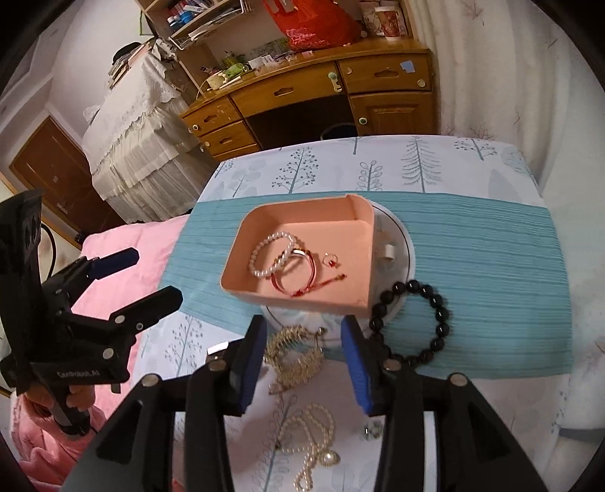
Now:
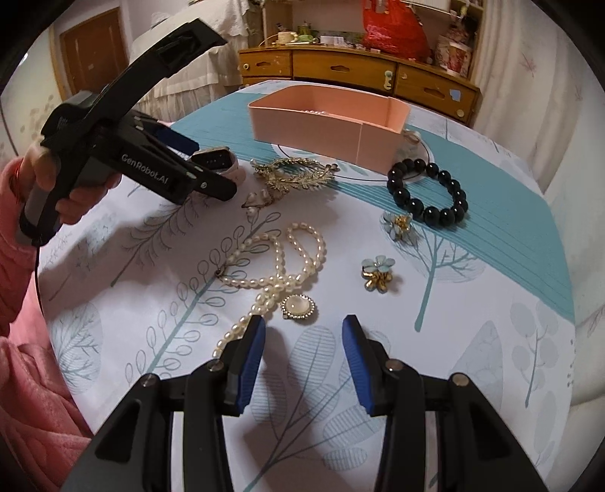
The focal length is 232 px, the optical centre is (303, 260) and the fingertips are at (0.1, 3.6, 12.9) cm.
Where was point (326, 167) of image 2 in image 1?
[315, 336]
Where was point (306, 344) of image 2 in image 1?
[337, 480]
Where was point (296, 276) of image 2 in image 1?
[321, 444]
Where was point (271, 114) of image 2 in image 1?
[246, 295]
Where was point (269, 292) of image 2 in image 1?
[309, 456]
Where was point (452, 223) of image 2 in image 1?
[432, 360]
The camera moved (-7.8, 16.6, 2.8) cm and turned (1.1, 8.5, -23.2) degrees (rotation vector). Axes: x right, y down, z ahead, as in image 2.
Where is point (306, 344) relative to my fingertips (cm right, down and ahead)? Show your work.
In image 1: (337, 480)
Lens distortion: too large to triangulate
Depth ≈ 12.4 cm
Right of the camera ≈ 0.2 cm
Down from the camera ≈ 4.7 cm
Offset = (right, down, depth) - fingertips = (0.2, 4.7, 12.4) - (0.1, 3.6, 12.9) = (0.1, 1.1, -0.5) cm
Would closing now pinch that exact spot? yes
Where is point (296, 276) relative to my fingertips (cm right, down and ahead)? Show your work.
In image 1: (321, 444)
Lens distortion: too large to triangulate
Depth ≈ 14.2 cm
Right of the camera = (x - centre x) × depth / focal length = (296 - 303) × 14.2 / 232 = -0.4 cm
Down from the camera = (y - centre y) × depth / focal length = (276 - 260) × 14.2 / 232 = 1.0 cm
Offset = (right, down, depth) - fingertips = (-0.4, 1.0, 14.2) - (0.1, 3.6, 12.9) = (-0.5, -2.6, 1.3) cm
Would closing now pinch that exact spot? no
